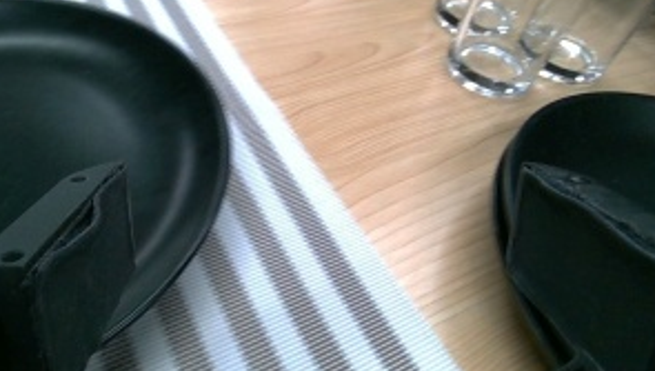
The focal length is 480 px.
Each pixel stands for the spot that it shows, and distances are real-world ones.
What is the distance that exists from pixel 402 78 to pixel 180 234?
0.183m

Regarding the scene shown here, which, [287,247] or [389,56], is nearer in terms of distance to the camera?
[287,247]

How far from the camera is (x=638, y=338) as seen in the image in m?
0.071

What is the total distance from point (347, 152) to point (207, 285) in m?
0.103

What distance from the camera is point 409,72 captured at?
1.013 feet

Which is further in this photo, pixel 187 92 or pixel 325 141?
pixel 325 141

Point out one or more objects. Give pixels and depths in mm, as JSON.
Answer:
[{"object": "striped placemat", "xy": [309, 305], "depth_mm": 191}]

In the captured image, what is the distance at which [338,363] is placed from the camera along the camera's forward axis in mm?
179

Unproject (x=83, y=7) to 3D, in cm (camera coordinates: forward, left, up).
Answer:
(23.8, 12.9, 9.4)

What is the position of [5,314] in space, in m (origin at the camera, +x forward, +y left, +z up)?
(0.057, 0.040, -0.016)

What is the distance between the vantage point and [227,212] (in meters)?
0.211

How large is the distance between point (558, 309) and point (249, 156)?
0.558ft

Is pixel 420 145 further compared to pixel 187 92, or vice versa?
pixel 420 145

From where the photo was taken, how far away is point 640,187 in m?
0.257

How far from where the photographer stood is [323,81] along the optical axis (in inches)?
11.21

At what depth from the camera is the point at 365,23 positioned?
13.28 inches

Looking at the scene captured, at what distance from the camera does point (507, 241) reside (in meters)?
0.191

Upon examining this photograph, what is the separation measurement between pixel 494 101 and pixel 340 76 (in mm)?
96
